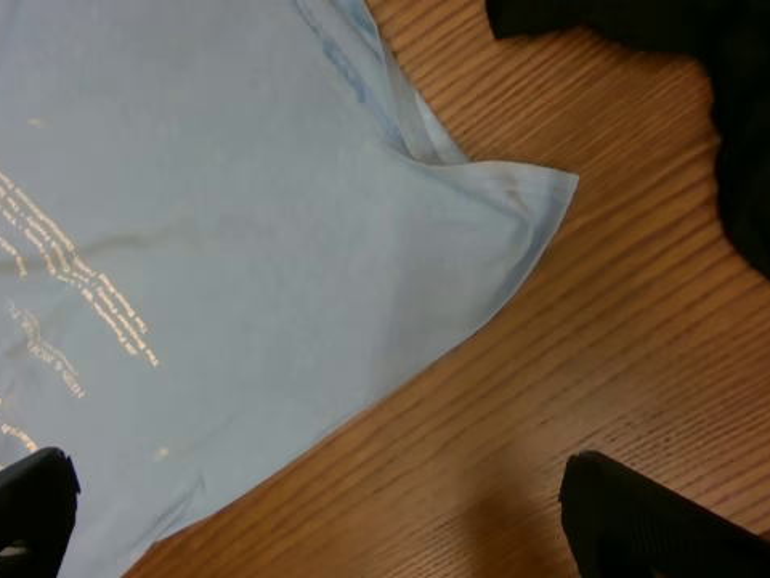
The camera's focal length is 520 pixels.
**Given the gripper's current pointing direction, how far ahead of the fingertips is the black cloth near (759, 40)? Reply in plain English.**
To be level with the black cloth near (759, 40), the gripper must still advance 180 mm.

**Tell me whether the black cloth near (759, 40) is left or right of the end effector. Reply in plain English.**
With the gripper as reference, the black cloth near (759, 40) sits to the right.

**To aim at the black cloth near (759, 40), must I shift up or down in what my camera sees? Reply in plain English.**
In image space, the end effector points at the black cloth near (759, 40) after moving up.

